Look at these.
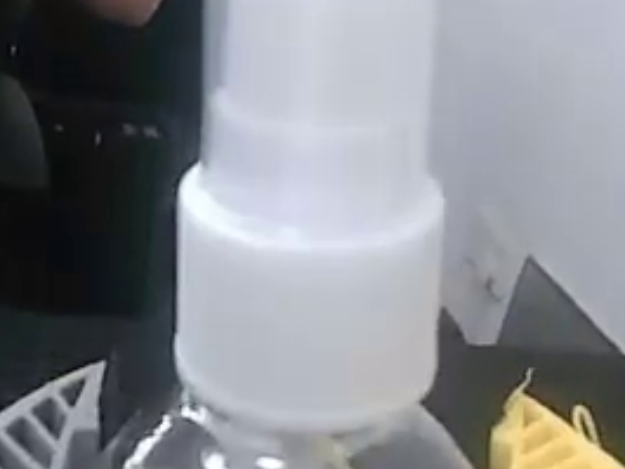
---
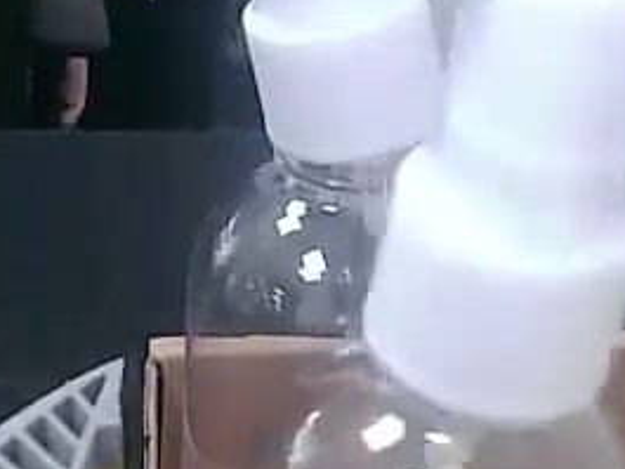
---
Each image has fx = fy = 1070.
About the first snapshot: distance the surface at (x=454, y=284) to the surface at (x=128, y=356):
50 inches
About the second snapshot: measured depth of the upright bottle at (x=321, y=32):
5 inches
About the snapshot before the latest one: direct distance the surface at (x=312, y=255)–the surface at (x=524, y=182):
54 inches
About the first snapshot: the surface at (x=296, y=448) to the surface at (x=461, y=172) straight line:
60 inches
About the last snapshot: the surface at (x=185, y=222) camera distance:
13 inches
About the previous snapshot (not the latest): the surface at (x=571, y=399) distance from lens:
16 inches
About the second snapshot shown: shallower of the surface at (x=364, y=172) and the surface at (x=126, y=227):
the surface at (x=364, y=172)
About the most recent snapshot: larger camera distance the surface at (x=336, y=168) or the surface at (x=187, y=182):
the surface at (x=187, y=182)
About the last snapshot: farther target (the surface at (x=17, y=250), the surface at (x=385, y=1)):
the surface at (x=17, y=250)
